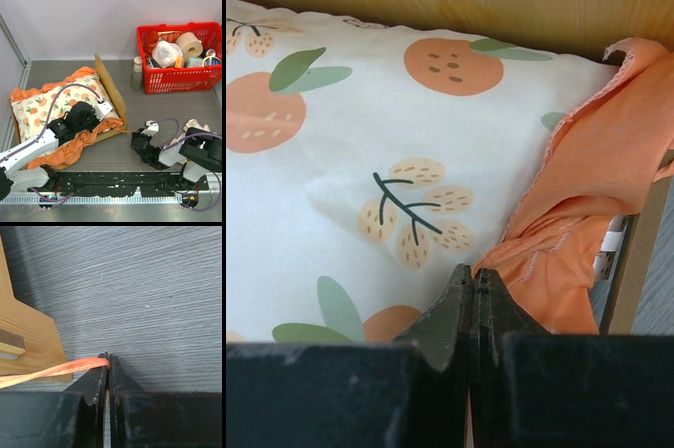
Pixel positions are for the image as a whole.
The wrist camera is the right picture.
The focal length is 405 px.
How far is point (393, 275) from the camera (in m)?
0.132
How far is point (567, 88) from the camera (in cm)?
15.1
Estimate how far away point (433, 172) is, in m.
0.139
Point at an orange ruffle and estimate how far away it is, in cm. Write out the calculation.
Location: (612, 140)
Edge pixels: (553, 134), (648, 190)
Size in the image = √((648 − 553)² + (190 − 134)²) = 110 px
Physical size ≈ 3.8 cm
Depth = focal length × physical size / size in the image = 405 × 3.8 / 110 = 14.0 cm
